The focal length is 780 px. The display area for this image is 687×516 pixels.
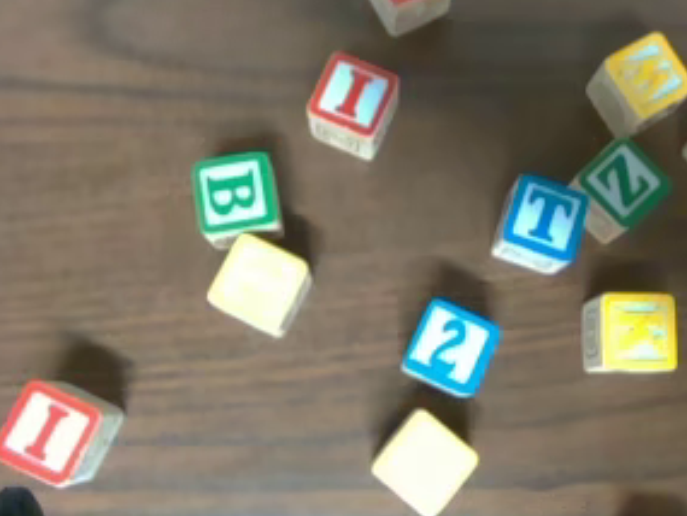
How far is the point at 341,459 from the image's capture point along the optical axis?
324 mm

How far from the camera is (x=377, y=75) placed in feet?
1.059

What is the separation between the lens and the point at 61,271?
0.342 m

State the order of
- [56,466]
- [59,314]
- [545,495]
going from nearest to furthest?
[56,466] < [545,495] < [59,314]

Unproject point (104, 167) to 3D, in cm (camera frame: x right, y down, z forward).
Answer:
(-10.1, -3.9, 35.0)

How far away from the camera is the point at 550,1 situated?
36.0 cm

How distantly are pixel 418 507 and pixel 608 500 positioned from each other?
3.42 inches

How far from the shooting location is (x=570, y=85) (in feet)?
1.155

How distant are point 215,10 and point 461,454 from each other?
8.81 inches

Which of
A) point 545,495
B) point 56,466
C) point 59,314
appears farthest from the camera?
point 59,314

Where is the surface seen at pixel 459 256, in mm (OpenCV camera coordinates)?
(51, -1, 338)

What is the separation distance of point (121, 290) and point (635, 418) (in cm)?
22.4

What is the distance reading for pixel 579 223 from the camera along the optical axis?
0.308 metres

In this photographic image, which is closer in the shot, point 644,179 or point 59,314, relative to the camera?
point 644,179

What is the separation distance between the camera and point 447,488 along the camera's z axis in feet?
0.957

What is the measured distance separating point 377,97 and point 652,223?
13.5 cm

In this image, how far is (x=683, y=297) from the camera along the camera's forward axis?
33.2 centimetres

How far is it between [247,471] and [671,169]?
0.747 feet

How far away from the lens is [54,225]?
346 mm

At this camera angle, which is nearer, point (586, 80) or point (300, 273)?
point (300, 273)

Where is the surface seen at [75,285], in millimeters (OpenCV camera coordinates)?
(-110, 12, 341)

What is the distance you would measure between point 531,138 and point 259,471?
18.6cm
